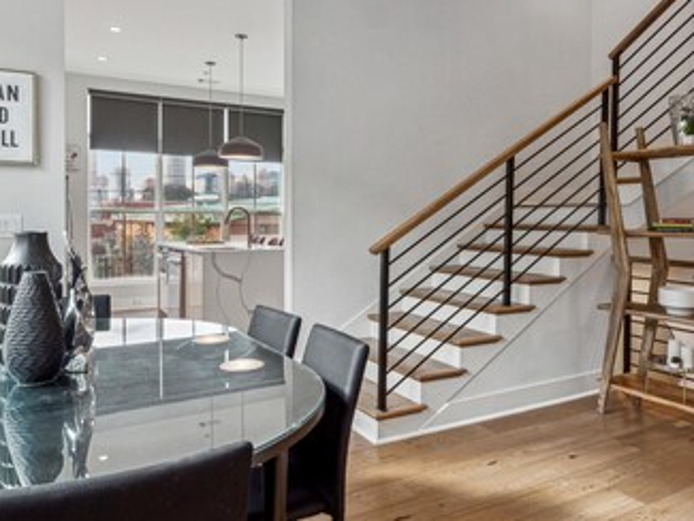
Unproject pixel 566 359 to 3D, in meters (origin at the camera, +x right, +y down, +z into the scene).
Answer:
(1.44, 0.64, 3.80)

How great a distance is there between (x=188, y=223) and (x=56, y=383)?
22.5ft

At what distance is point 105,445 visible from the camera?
1210 mm

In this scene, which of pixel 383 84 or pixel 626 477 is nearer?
pixel 626 477

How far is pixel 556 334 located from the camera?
3.74 metres

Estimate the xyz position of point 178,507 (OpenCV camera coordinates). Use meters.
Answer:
(-0.25, 0.37, 0.95)

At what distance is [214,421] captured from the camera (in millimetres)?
1330

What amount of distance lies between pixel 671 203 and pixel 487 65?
177 centimetres

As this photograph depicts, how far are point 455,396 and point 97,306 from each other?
1937mm

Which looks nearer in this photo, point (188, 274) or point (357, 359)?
point (357, 359)

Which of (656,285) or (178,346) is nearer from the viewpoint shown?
(178,346)

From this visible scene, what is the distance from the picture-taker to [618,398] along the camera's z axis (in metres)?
3.81

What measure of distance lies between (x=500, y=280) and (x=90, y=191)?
233 inches

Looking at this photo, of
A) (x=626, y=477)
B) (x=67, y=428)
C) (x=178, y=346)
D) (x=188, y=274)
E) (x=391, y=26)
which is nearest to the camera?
(x=67, y=428)

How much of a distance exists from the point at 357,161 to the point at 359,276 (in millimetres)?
795

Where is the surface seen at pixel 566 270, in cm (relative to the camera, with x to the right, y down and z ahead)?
(142, 6, 373)

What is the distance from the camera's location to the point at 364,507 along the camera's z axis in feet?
8.31

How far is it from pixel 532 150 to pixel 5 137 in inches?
141

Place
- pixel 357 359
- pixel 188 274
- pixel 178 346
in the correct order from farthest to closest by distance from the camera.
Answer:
1. pixel 188 274
2. pixel 178 346
3. pixel 357 359

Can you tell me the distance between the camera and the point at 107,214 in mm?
7934

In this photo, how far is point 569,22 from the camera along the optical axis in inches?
191

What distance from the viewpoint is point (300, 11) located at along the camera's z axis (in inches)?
150

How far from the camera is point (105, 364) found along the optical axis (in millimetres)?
1818
